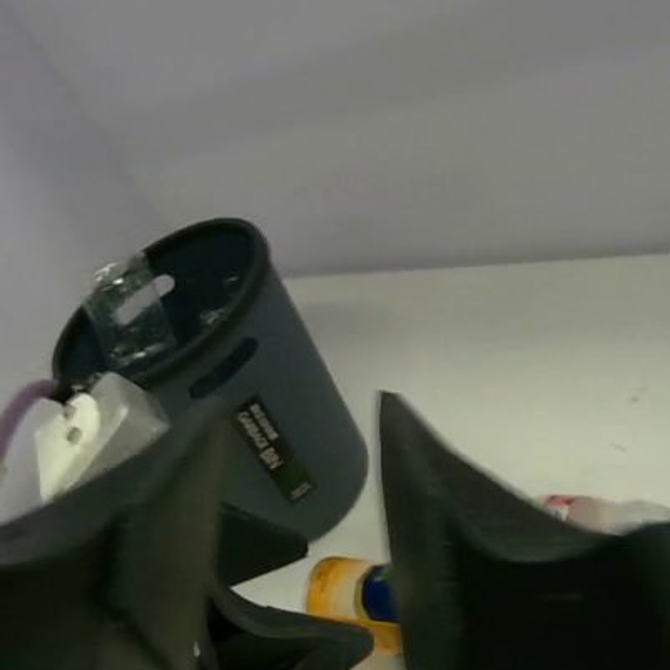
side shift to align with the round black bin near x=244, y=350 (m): 0.05 left
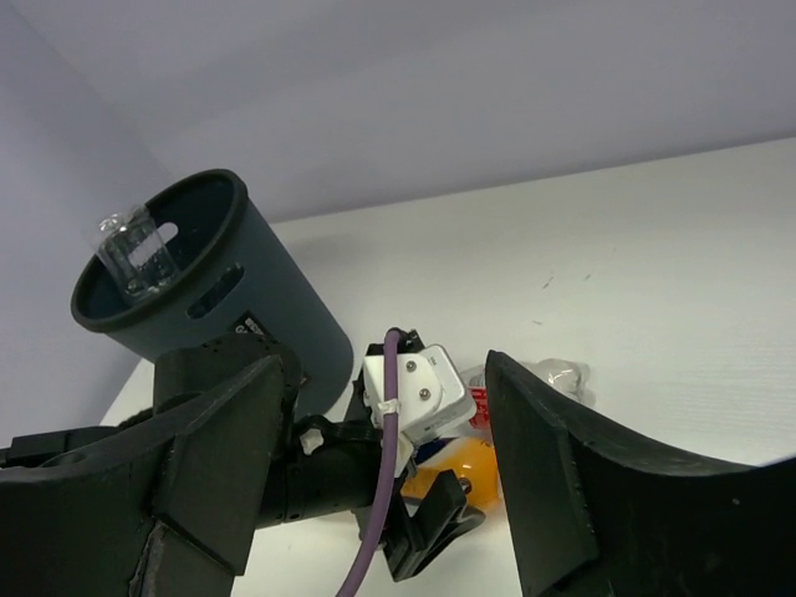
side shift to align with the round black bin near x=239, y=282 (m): 0.13 left
